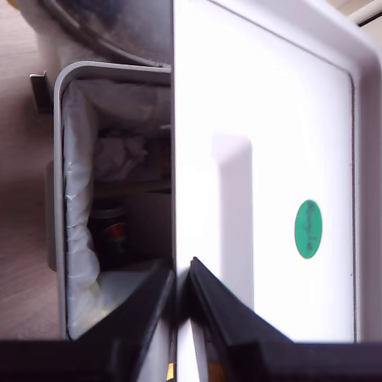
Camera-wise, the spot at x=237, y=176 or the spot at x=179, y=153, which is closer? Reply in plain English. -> the spot at x=179, y=153
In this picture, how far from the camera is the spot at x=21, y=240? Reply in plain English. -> Somewhere near 34.7 inches.
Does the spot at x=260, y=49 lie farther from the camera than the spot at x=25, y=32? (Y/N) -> N
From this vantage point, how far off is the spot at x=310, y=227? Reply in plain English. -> Maybe 8.2 inches.
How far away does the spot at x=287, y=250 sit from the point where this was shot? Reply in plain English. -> That's 7.6 inches.
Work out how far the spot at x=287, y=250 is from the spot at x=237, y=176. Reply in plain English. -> Around 2.2 inches, point to point.
